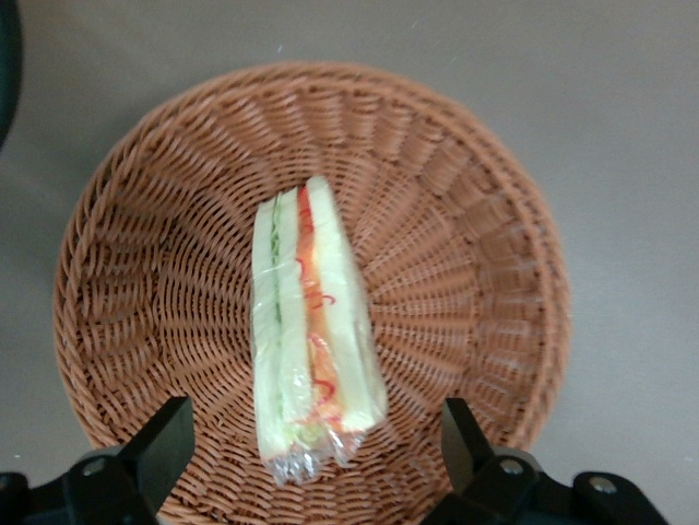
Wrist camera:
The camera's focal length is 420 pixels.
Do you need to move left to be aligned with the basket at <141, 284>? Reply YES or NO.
YES.
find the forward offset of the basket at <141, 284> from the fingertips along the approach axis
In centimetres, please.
11.6
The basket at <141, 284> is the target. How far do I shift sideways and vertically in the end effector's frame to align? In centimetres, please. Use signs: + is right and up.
[-12.4, 2.3]
